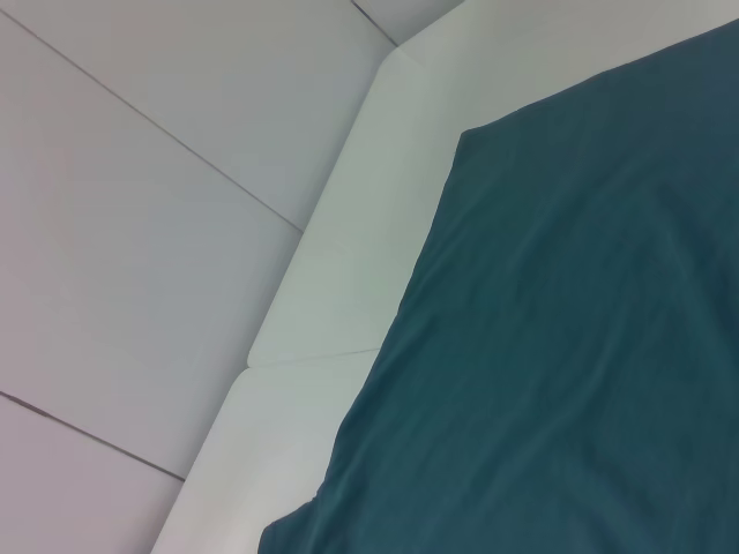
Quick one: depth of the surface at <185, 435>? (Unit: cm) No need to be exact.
About 88cm.

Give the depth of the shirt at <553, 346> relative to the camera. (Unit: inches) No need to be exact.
About 20in.

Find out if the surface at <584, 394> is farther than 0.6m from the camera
No.

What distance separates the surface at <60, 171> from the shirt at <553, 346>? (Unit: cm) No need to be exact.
About 62cm.

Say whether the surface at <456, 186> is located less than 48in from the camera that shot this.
Yes.

